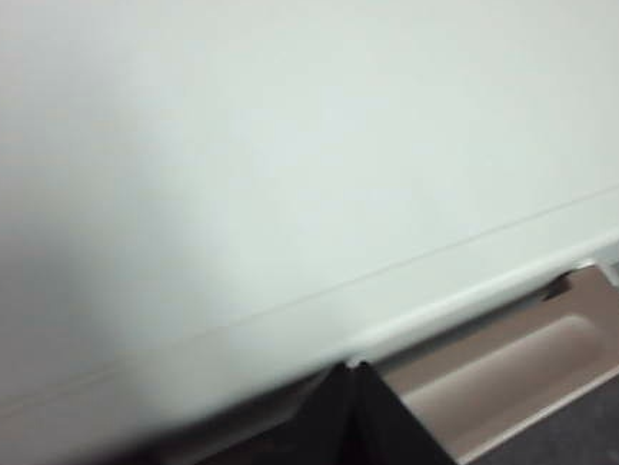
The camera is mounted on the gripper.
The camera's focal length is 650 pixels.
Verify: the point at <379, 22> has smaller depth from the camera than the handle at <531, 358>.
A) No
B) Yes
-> A
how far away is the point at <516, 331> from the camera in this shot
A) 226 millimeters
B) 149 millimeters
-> B
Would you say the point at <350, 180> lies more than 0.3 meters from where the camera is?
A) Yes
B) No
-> B
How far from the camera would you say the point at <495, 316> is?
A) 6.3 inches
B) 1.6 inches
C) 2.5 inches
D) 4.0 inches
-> A
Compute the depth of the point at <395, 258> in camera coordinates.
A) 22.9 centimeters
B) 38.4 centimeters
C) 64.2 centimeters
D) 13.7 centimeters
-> D
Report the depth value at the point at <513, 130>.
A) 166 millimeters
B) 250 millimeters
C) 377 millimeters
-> A
